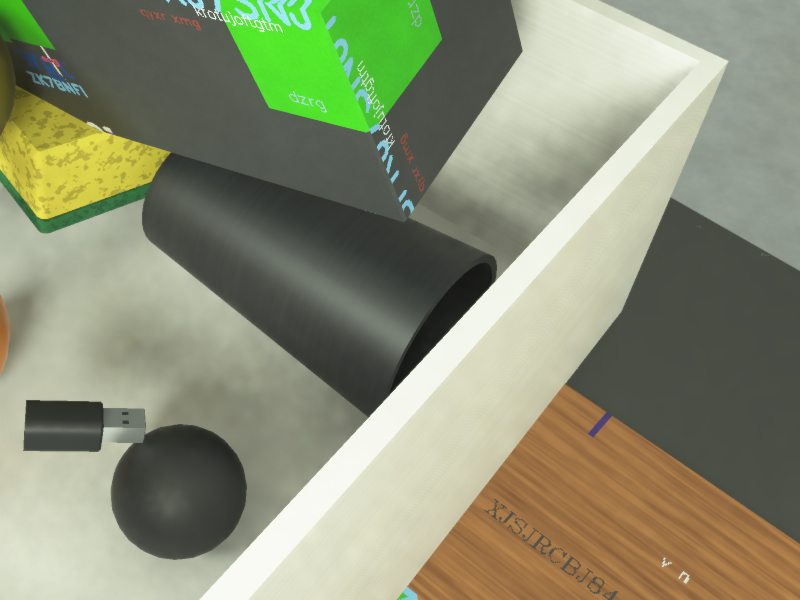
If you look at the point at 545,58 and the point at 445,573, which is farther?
the point at 545,58

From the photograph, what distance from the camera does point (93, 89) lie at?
0.326 metres

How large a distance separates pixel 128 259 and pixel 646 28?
20.6 centimetres

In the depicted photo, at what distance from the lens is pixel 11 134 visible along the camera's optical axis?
34.5 cm

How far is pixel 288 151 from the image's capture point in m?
0.290

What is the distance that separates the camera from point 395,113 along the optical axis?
267mm

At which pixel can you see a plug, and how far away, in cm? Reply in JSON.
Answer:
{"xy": [79, 425], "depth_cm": 29.3}

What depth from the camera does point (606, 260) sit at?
32.8 cm

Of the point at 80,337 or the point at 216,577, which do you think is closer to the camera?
the point at 216,577

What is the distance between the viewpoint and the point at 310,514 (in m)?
0.205

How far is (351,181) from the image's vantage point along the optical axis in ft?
0.934

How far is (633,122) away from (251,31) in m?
0.154

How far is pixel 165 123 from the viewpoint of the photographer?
0.318 metres

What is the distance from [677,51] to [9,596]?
0.261 metres

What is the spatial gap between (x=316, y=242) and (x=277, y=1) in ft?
0.353

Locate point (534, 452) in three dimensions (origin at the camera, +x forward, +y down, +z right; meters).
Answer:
(0.366, 0.053, 0.047)

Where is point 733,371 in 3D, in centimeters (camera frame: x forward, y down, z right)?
(40.4, 2.7, 12.8)

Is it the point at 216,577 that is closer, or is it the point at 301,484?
the point at 216,577
